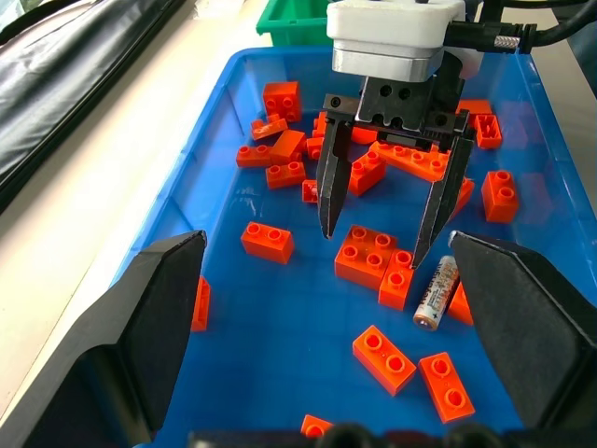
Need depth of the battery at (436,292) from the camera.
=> 20.0 cm
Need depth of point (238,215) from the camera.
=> 26.7 cm
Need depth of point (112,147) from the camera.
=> 33.4 cm
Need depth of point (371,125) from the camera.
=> 18.4 cm
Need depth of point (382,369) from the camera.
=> 17.9 cm
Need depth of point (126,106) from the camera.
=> 37.3 cm
